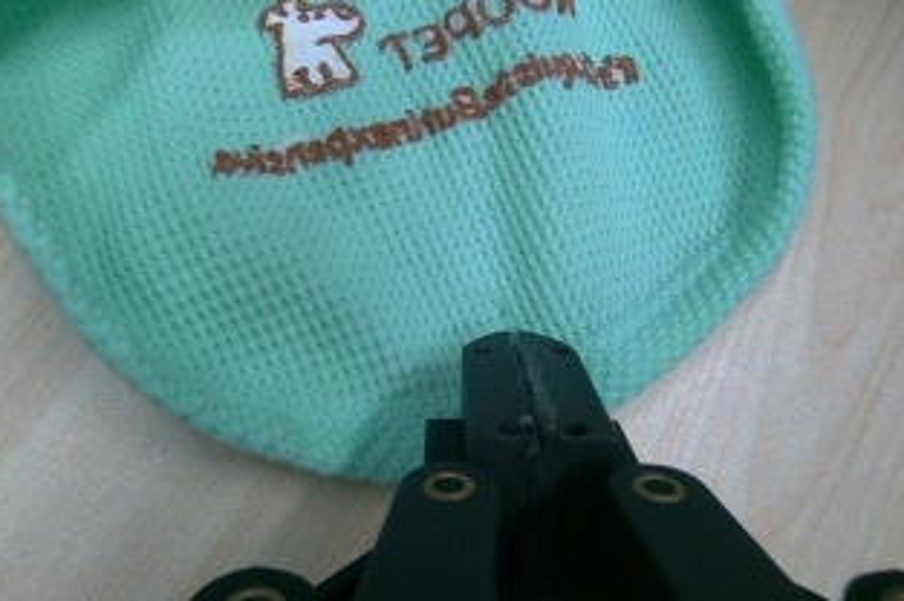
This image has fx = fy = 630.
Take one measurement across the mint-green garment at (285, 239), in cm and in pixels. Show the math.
Physical size ~ 13.6 cm
Edges: (15, 239), (787, 239)
Size in the image = 787 - 15 = 772 px
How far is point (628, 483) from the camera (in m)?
0.07
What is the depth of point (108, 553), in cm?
9.9
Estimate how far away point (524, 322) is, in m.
0.10
